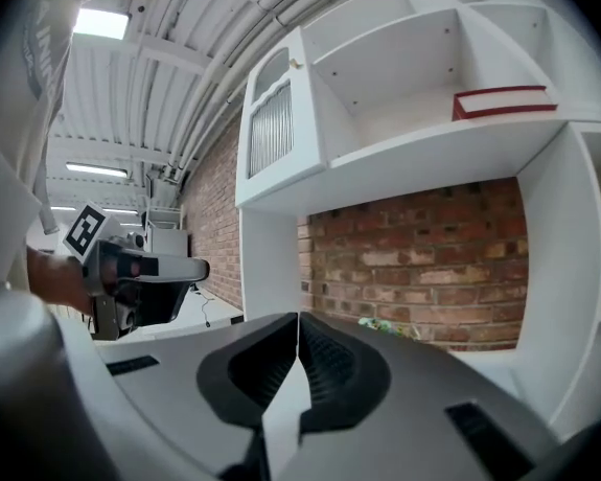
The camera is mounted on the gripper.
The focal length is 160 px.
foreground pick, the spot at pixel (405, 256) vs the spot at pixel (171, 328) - The spot at pixel (405, 256)
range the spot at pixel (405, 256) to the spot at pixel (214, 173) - 179.8 cm
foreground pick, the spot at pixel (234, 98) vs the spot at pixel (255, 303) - The spot at pixel (255, 303)
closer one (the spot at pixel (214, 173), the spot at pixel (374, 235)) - The spot at pixel (374, 235)
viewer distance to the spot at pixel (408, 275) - 41.3 cm
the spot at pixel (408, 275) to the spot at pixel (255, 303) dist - 46.1 cm
